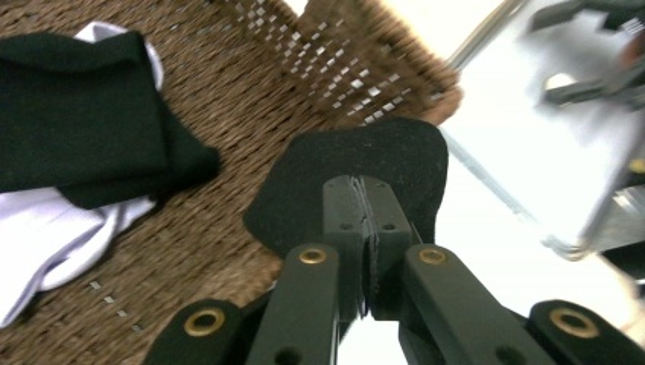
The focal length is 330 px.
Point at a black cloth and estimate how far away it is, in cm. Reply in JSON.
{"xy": [98, 142], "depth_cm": 16.5}
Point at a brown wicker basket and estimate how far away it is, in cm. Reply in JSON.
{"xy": [276, 75], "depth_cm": 25.4}
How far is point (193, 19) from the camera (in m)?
0.249
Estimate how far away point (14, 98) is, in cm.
15.4
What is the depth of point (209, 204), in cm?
21.9
